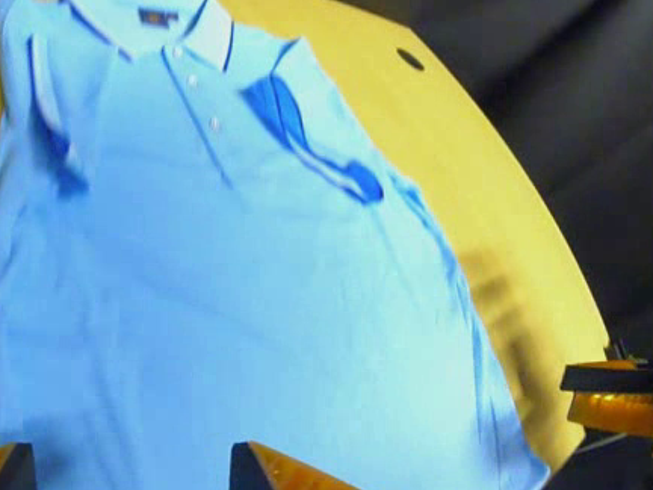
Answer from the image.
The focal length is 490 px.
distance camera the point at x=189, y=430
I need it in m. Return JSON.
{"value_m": 0.203}

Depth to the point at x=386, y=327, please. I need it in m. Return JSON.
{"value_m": 0.326}

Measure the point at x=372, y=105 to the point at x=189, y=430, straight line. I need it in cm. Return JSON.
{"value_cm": 43.0}

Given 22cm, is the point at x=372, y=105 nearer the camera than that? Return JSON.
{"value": false}

